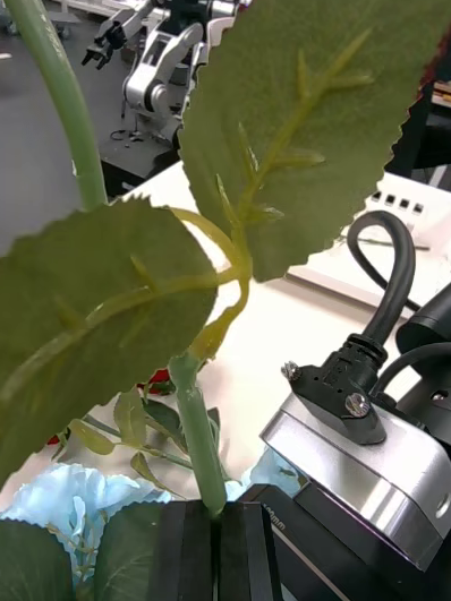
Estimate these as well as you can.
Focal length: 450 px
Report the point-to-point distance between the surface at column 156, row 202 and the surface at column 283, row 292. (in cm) Measured point to point, the surface at column 156, row 202 and the surface at column 283, row 292 are 29.9 centimetres apart.
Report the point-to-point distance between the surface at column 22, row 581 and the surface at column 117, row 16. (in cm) Measured point to point, the surface at column 22, row 581 and the surface at column 117, row 16 are 226.3 centimetres apart.
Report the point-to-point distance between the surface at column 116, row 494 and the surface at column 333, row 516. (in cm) Measured point to point, the surface at column 116, row 494 and the surface at column 333, row 516 are 21.5 centimetres apart.
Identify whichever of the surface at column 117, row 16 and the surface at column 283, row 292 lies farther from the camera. As for the surface at column 117, row 16 and the surface at column 283, row 292, the farther away is the surface at column 117, row 16.
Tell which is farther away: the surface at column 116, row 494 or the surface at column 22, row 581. Of the surface at column 116, row 494 and the surface at column 22, row 581, the one with the larger depth is the surface at column 116, row 494.
